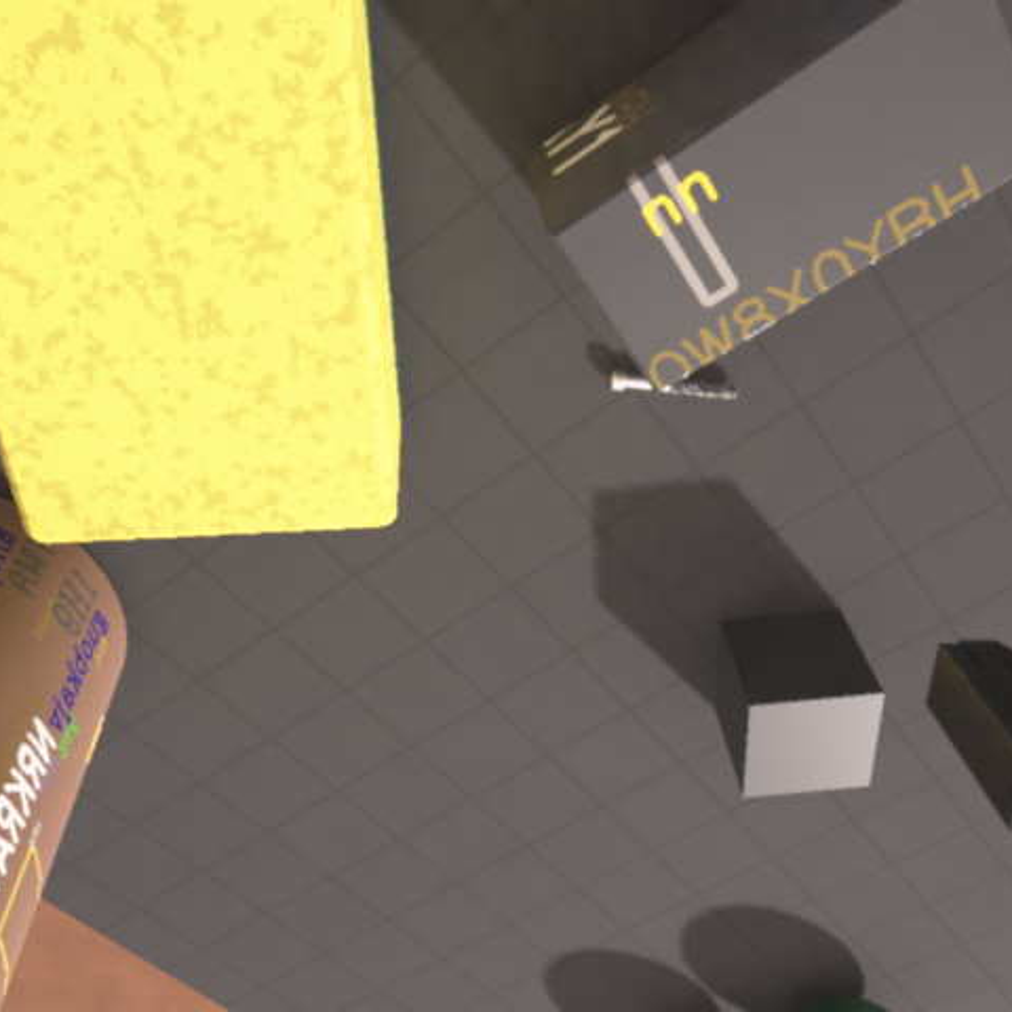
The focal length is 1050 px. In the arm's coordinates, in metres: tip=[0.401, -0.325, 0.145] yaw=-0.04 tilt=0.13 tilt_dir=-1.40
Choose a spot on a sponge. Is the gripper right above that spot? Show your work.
Sponge: at (159, 254)
Spot straight below the gripper: (392, 244)
Error right in the image ~ -0.034 m
Error up in the image ~ 0.013 m
Image right, in the arm's axes = (cos(yaw), sin(yaw)) = (cos(-0.04), sin(-0.04)) = (0.999, -0.040)
Image up, in the arm's axes = (-sin(yaw), cos(yaw)) = (0.040, 0.999)
Move = error right * image right + error up * image up = -0.034 * (0.999, -0.040) + 0.013 * (0.040, 0.999) = (-0.033, 0.014) m
Goal = tip + move = (0.401, -0.325) + (-0.033, 0.014) = (0.368, -0.311) m
Distance to move = sqrt((-0.033)**2 + 0.014**2) = 0.036 m
Lined up (within 0.02 m)? 0.036 >= 0.02, so no
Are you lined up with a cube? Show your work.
Cube: at (795, 703)
Spot straight below the gripper: (392, 244)
Error right in the image ~ 0.084 m
Error up in the image ~ -0.092 m
Image right, in the arm's axes = (cos(yaw), sin(yaw)) = (cos(-0.04), sin(-0.04)) = (0.999, -0.040)
Image up, in the arm's axes = (-sin(yaw), cos(yaw)) = (0.040, 0.999)
Move = error right * image right + error up * image up = 0.084 * (0.999, -0.040) + (-0.092) * (0.040, 0.999) = (0.080, -0.095) m
Goal = tip + move = (0.401, -0.325) + (0.080, -0.095) = (0.481, -0.420) m
Distance to move = sqrt(0.080**2 + (-0.095)**2) = 0.124 m
Lined up (within 0.02 m)? 0.124 >= 0.02, so no
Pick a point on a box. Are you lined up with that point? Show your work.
Box: at (781, 163)
Spot straight below the gripper: (392, 244)
Error right in the image ~ 0.057 m
Error up in the image ~ 0.026 m
Image right, in the arm's axes = (cos(yaw), sin(yaw)) = (cos(-0.04), sin(-0.04)) = (0.999, -0.040)
Image up, in the arm's axes = (-sin(yaw), cos(yaw)) = (0.040, 0.999)
Move = error right * image right + error up * image up = 0.057 * (0.999, -0.040) + 0.026 * (0.040, 0.999) = (0.058, 0.024) m
Goal = tip + move = (0.401, -0.325) + (0.058, 0.024) = (0.459, -0.301) m
Distance to move = sqrt(0.058**2 + 0.024**2) = 0.063 m
Lined up (within 0.02 m)? 0.063 >= 0.02, so no
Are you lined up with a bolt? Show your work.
Bolt: at (686, 386)
Spot straight below the gripper: (392, 244)
Error right in the image ~ 0.058 m
Error up in the image ~ -0.029 m
Image right, in the arm's axes = (cos(yaw), sin(yaw)) = (cos(-0.04), sin(-0.04)) = (0.999, -0.040)
Image up, in the arm's axes = (-sin(yaw), cos(yaw)) = (0.040, 0.999)
Move = error right * image right + error up * image up = 0.058 * (0.999, -0.040) + (-0.029) * (0.040, 0.999) = (0.057, -0.031) m
Goal = tip + move = (0.401, -0.325) + (0.057, -0.031) = (0.458, -0.356) m
Distance to move = sqrt(0.057**2 + (-0.031)**2) = 0.065 m
Lined up (within 0.02 m)? 0.065 >= 0.02, so no
